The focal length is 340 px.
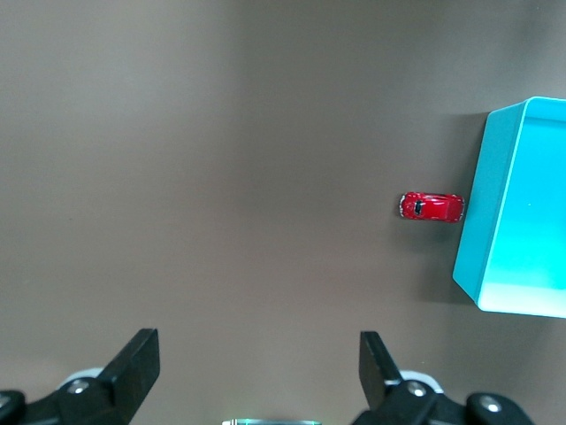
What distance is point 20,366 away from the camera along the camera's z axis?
64.5 cm

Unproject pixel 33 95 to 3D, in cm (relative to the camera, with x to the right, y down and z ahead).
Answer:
(-40.5, -19.1, 54.4)

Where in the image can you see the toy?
(431, 206)

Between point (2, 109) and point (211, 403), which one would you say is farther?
point (211, 403)

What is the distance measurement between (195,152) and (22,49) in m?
0.305

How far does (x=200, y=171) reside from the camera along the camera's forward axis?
57.5cm

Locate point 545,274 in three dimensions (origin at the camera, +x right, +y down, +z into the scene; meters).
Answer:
(0.484, 0.113, 0.630)

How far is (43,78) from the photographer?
539 mm

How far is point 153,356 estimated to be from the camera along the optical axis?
145 mm

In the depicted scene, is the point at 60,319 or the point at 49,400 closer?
the point at 49,400

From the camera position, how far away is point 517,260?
24.61 inches

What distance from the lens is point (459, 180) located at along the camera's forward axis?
591 millimetres

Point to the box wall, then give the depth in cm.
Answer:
(491, 204), 52.6 cm

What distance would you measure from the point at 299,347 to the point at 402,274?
0.238 m

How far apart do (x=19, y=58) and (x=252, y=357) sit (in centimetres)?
63.7

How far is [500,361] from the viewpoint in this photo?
66.6 centimetres

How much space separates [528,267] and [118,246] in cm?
74.7

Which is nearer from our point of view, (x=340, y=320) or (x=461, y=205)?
(x=461, y=205)

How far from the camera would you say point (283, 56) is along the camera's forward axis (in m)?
0.540
